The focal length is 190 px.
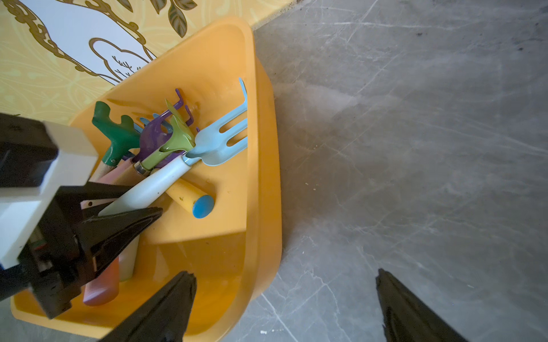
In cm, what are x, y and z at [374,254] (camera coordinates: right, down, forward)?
(7.3, 5.8, 14.6)

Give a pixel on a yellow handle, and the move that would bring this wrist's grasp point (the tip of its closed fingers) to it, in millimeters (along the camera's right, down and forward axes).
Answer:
(185,194), offset (-102, -28, 116)

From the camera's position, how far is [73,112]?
17.42 inches

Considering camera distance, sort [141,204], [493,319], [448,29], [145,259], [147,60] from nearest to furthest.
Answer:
[493,319] → [448,29] → [141,204] → [145,259] → [147,60]

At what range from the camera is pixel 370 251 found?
14.7cm

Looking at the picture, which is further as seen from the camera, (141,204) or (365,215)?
(141,204)

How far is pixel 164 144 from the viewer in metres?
0.232

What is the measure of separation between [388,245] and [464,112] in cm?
11.0

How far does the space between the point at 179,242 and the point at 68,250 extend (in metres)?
0.092

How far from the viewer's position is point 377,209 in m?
0.153

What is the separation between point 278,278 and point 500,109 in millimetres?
207

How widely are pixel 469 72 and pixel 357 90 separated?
81 mm

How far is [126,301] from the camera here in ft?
0.625

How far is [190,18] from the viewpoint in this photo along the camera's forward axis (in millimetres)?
296

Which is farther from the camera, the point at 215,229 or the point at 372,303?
the point at 215,229

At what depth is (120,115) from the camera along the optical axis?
269mm

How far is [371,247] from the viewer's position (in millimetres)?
148

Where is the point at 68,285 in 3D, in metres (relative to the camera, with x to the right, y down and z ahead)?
(-0.174, 0.088, 0.160)

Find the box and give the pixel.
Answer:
(268, 183)
